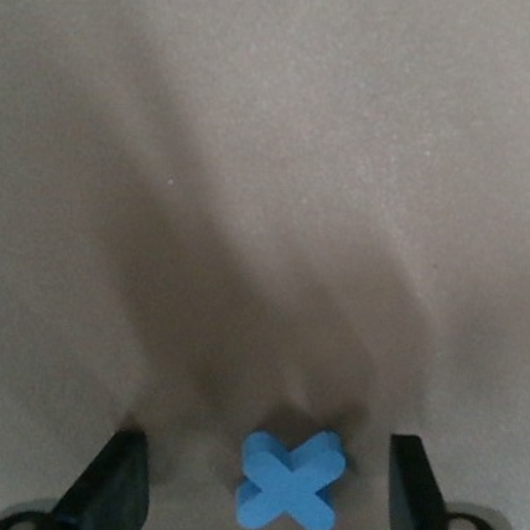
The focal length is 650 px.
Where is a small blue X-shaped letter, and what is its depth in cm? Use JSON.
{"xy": [290, 482], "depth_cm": 15.1}
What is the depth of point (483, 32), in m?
0.132
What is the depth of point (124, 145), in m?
0.129
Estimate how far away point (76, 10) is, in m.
0.120
